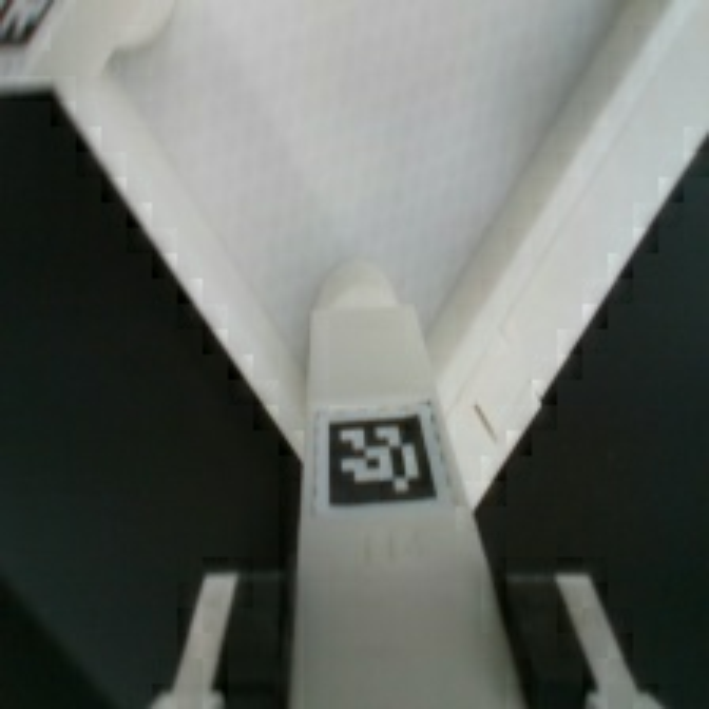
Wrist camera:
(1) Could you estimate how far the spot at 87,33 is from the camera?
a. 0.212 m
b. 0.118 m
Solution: b
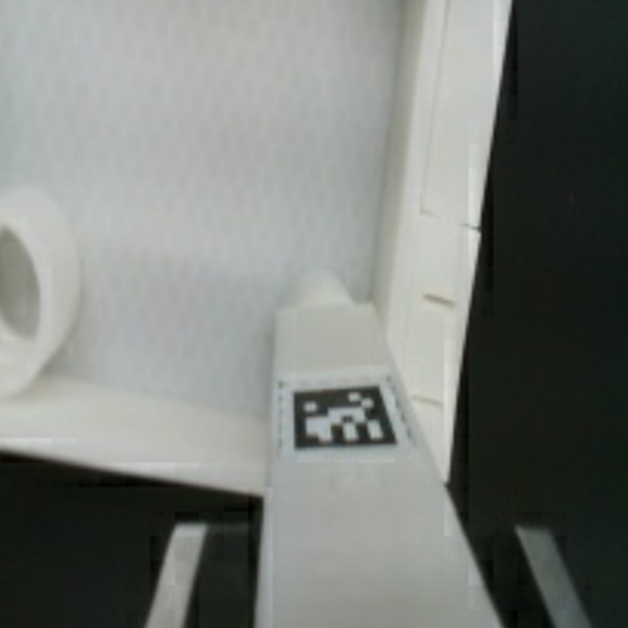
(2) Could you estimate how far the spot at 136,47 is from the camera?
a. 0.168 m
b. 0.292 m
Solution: a
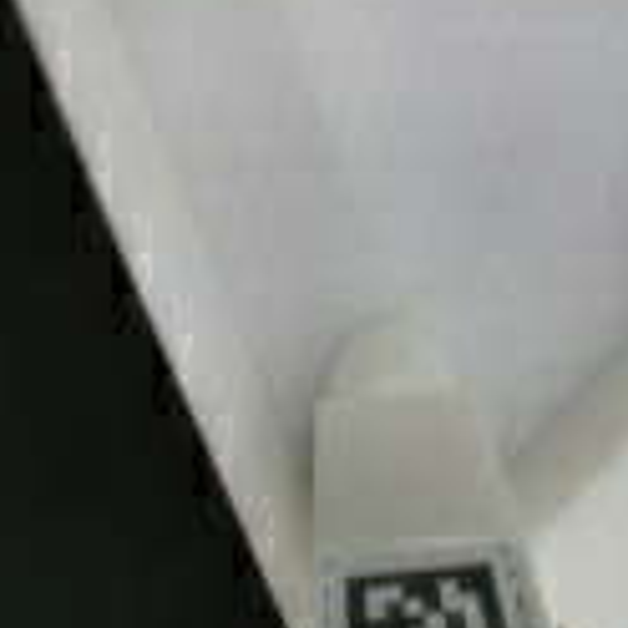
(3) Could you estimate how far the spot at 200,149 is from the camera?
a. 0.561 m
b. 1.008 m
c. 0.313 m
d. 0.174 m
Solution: d
